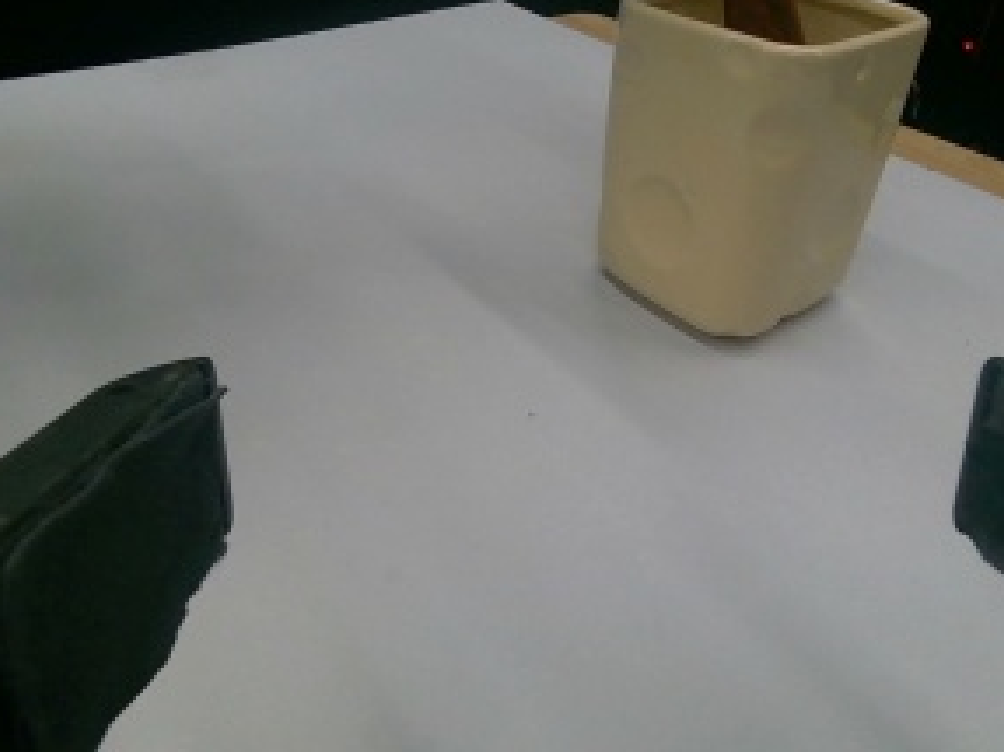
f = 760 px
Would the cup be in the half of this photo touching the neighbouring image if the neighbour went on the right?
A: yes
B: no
A: yes
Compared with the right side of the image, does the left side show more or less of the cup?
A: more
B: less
B: less
